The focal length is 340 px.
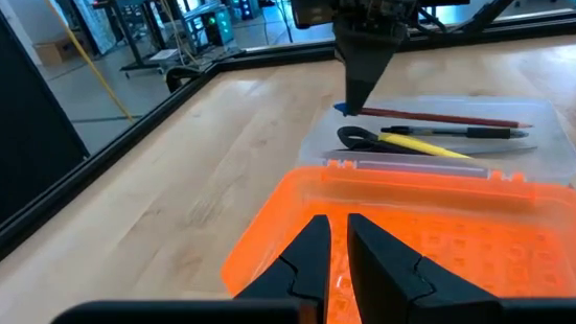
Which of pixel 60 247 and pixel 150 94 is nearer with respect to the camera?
pixel 60 247

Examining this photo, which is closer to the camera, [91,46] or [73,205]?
[73,205]

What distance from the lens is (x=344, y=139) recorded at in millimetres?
355

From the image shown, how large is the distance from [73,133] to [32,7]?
286.0cm

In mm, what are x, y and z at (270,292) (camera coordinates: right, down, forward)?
(-3, 23, 60)

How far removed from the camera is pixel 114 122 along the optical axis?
2933mm

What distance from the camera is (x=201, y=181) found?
1.247 feet

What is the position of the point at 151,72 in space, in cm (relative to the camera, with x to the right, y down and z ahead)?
(-160.5, -105.0, 405.8)

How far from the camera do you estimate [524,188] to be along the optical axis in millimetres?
229

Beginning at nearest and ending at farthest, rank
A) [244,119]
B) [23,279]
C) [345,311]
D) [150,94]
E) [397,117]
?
[345,311]
[23,279]
[397,117]
[244,119]
[150,94]

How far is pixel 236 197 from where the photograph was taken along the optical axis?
13.54 inches

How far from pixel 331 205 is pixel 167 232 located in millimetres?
155

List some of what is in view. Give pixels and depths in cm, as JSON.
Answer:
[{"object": "black pen", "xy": [468, 134], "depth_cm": 34.0}, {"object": "yellow pencil", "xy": [425, 145], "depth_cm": 30.7}]

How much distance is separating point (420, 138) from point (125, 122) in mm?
2936

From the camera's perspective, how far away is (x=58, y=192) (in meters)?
0.391

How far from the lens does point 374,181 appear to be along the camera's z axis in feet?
0.894

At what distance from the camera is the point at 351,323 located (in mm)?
202

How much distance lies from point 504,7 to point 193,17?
3.772 metres
